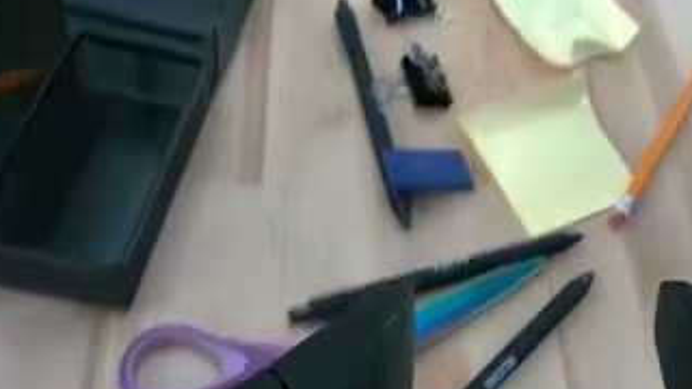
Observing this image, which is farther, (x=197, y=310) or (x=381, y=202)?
(x=381, y=202)

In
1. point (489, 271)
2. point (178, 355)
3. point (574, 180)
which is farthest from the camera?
point (574, 180)

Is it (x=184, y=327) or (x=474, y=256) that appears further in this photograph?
(x=474, y=256)

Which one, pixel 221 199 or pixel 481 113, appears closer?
pixel 221 199

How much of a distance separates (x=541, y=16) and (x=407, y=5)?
3.34 inches

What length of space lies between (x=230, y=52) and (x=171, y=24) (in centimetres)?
3.2

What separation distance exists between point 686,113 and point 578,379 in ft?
0.627

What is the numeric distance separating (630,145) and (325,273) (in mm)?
188

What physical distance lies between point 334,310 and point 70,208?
0.113 m

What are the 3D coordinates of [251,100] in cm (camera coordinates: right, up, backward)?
(-4.4, 4.6, -35.5)

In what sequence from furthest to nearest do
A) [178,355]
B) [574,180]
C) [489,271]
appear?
[574,180] > [489,271] > [178,355]

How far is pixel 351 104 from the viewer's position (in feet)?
1.186

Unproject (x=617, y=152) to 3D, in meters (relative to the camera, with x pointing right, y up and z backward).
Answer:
(0.150, 0.023, -0.369)

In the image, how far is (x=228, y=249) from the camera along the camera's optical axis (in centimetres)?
31.0

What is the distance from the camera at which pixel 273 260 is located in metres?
0.310

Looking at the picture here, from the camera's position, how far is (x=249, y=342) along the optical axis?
0.951 feet

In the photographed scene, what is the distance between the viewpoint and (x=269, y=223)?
319 millimetres

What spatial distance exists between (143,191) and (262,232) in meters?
0.052

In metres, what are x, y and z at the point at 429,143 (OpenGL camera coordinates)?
(0.043, 0.026, -0.355)

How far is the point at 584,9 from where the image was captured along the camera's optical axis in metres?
0.422

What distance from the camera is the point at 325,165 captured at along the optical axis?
34.0cm

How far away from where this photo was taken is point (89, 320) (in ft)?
0.943

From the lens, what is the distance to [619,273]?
1.075 ft
